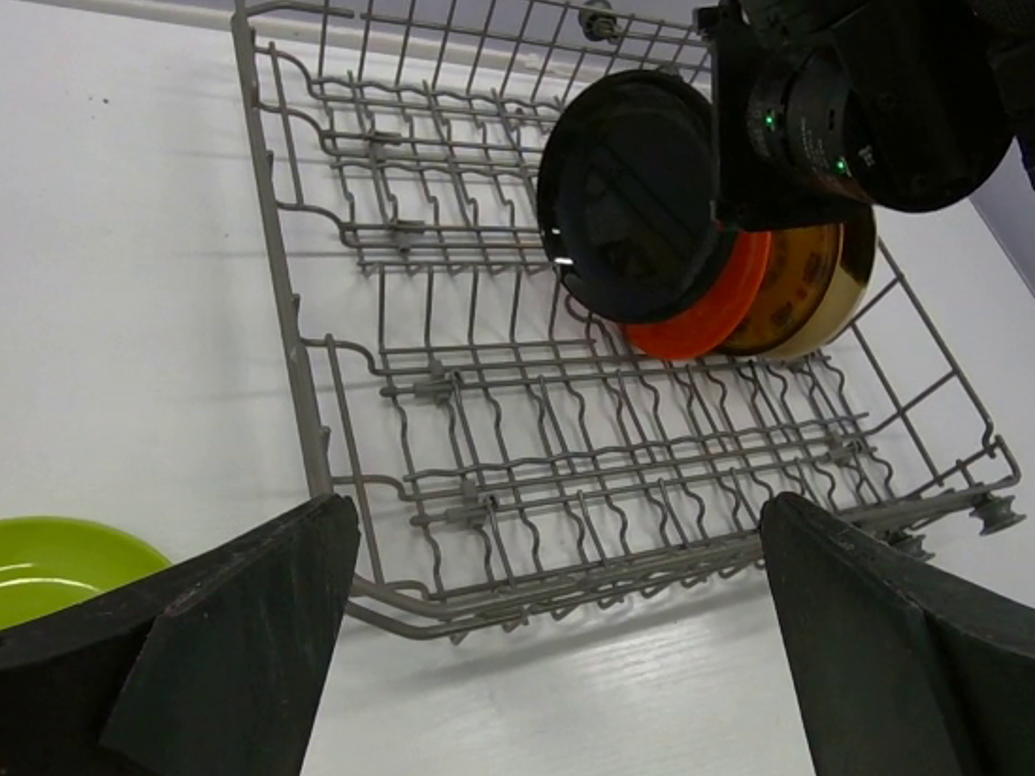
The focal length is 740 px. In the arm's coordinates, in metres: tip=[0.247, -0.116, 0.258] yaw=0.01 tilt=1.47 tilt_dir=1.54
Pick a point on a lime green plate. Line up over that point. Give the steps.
Lime green plate: pixel (55, 565)
Going straight down, the gripper lands at: (394, 731)
Gap right in the image ≈ -0.158 m
Gap up in the image ≈ 0.058 m
Image right, in the arm's axes = (cos(yaw), sin(yaw)) = (cos(0.01), sin(0.01)) = (1.000, 0.010)
Image up, in the arm's axes = (-sin(yaw), cos(yaw)) = (-0.010, 1.000)
Move = gap right × image right + gap up × image up = -0.158 × (1.000, 0.010) + 0.058 × (-0.010, 1.000) = (-0.159, 0.056) m
Goal = tip + move = (0.247, -0.116) + (-0.159, 0.056) = (0.088, -0.060) m
Length of the move = √((-0.159)² + 0.056²) = 0.169 m
Lined up to begin with (within 0.02 m)? 0.169 ≥ 0.02, so no
